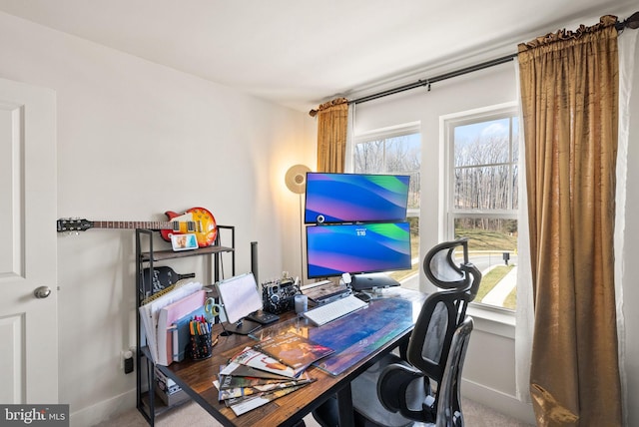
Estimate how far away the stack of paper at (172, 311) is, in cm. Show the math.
Endpoints: (199, 282), (153, 362)
True span: about 35.5 cm
Apparent span = sqrt((199 - 153)^2 + (362 - 282)^2) = 92 px
Focal length: about 310 px
Distance from the camera = focal length * true span / apparent span = 310 * 35.5 / 92 = 119.6 cm
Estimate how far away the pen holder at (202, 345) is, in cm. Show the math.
Endpoints: (201, 334), (201, 360)
True span: about 10.3 cm
Apparent span = 360 - 334 = 26 px
Distance from the camera = focal length * true span / apparent span = 310 * 10.3 / 26 = 122.8 cm
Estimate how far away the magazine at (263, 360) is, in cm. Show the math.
Endpoints: (230, 364), (306, 367)
True span: about 28.8 cm
Apparent span = sqrt((306 - 230)^2 + (367 - 364)^2) = 76 px
Distance from the camera = focal length * true span / apparent span = 310 * 28.8 / 76 = 117.5 cm
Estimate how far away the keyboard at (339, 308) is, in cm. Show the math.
Endpoints: (309, 320), (360, 299)
True span: about 31.5 cm
Apparent span = sqrt((360 - 309)^2 + (320 - 299)^2) = 55 px
Distance from the camera = focal length * true span / apparent span = 310 * 31.5 / 55 = 177.5 cm
